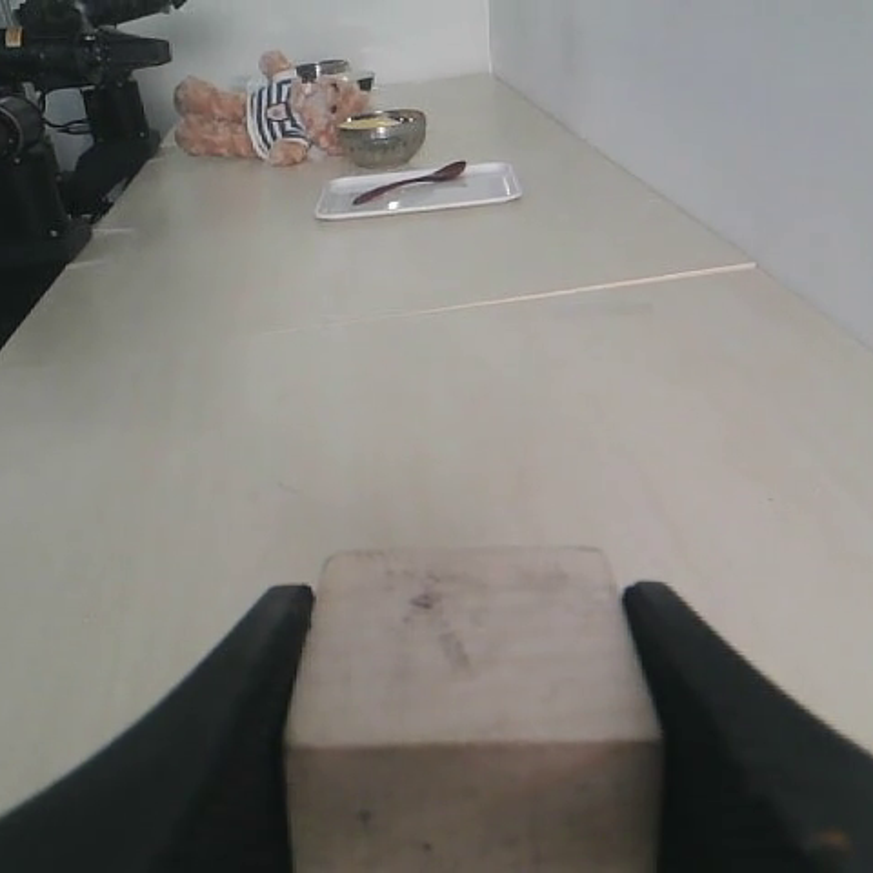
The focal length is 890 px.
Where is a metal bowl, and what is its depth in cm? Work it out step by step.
Pixel: (384, 135)
Edges: (339, 139), (424, 139)
Apparent span = 424 − 339 = 85 px
True span ≈ 13.4 cm
Depth = focal length × true span / apparent span = 890 × 13.4 / 85 = 140.3 cm
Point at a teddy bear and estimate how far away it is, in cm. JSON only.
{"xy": [270, 113], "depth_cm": 152.2}
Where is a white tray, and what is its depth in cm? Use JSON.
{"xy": [421, 188], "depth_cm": 122.4}
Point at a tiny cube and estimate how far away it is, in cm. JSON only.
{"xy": [470, 673], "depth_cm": 9.4}
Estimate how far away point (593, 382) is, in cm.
67.9
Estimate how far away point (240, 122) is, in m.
1.548
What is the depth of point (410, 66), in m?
2.083
